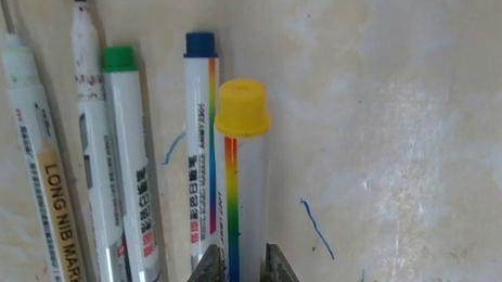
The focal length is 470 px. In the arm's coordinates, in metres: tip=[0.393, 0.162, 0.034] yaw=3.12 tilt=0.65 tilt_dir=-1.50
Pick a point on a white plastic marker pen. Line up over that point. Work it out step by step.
White plastic marker pen: pixel (25, 89)
Where the gripper would land: (247, 254)
Gap right in the picture: about -0.069 m
Gap up in the picture: about 0.051 m
Picture right, in the arm's axes = (cos(yaw), sin(yaw)) = (cos(3.12), sin(3.12)) = (-1.000, 0.022)
Picture up, in the arm's axes = (-sin(yaw), cos(yaw)) = (-0.022, -1.000)
Move = gap right * picture right + gap up * picture up = -0.069 * (-1.000, 0.022) + 0.051 * (-0.022, -1.000) = (0.068, -0.053) m
Target = tip + move = (0.393, 0.162) + (0.068, -0.053) = (0.461, 0.109) m
Distance to move = sqrt(0.068^2 + (-0.053)^2) = 0.086 m
Lined up before moving (within 0.02 m)? 0.086 >= 0.02, so no
